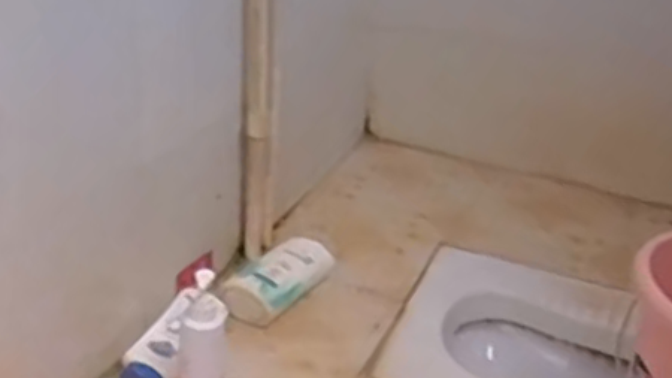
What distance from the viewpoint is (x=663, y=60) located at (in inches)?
58.65

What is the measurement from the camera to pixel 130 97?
108.0 cm

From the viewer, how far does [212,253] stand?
131.5 centimetres

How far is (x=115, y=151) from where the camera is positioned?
3.559 feet

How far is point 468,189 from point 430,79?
0.24 meters

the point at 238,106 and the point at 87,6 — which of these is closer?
the point at 87,6

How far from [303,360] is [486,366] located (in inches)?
13.66

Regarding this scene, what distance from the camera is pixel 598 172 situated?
72.56 inches

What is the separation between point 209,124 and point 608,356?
72.9 centimetres

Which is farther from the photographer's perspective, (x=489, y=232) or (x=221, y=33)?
(x=489, y=232)

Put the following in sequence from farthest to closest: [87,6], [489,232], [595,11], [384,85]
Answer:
1. [384,85]
2. [489,232]
3. [595,11]
4. [87,6]

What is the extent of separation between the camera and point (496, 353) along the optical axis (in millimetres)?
1397

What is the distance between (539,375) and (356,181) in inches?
22.69

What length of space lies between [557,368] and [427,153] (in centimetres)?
67.9

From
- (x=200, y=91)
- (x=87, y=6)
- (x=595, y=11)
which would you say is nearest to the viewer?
(x=87, y=6)

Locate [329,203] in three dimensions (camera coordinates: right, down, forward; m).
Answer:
(-0.013, 0.030, 1.682)

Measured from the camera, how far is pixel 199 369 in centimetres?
110.4

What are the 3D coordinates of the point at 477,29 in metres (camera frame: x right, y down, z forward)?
(0.259, -0.293, 1.546)

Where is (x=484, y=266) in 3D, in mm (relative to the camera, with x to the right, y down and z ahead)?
(261, 136, 1487)

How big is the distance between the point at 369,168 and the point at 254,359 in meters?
0.73

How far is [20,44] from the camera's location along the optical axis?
0.93 meters

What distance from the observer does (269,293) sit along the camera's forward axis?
124.9cm

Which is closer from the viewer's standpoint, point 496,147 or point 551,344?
point 551,344
